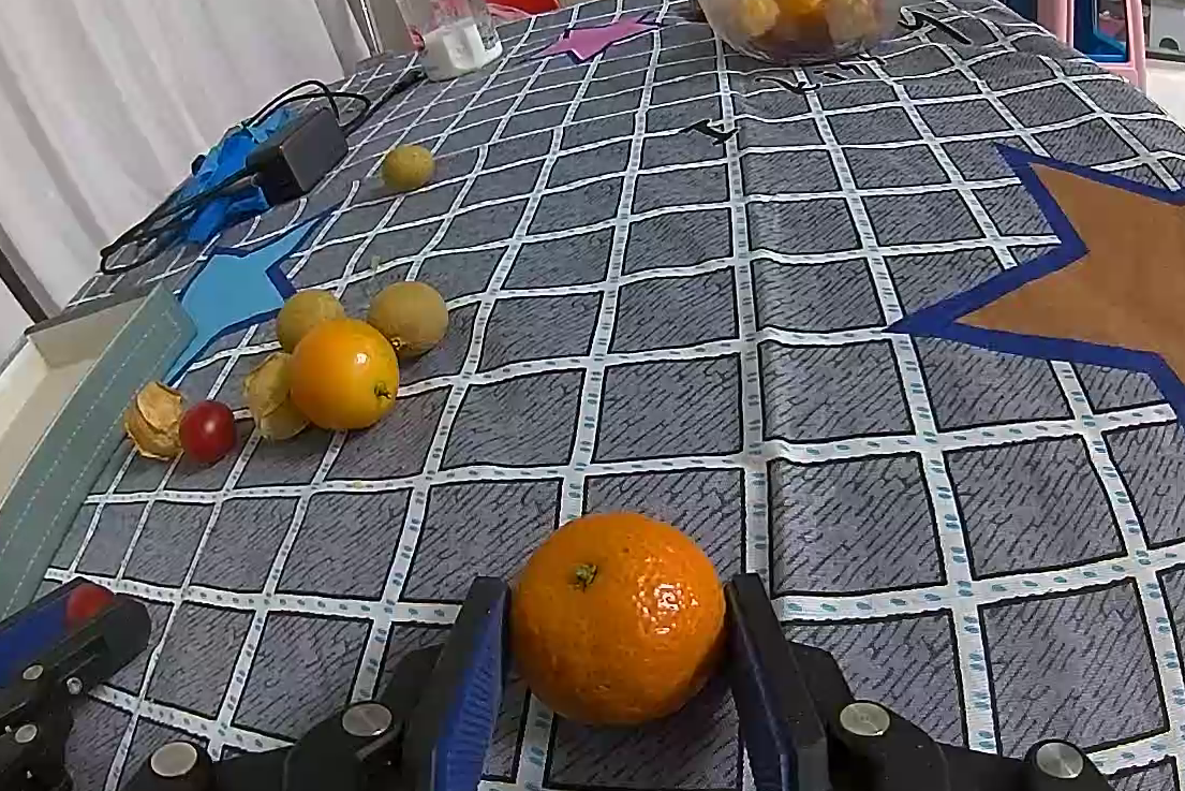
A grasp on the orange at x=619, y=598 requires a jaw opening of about 0.036 meters.
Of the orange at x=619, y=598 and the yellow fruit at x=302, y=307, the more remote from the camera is the yellow fruit.
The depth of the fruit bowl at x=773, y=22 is 0.310 meters.
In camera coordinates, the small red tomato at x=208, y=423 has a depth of 0.202 meters.
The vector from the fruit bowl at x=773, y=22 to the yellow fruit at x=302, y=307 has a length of 0.283 meters.
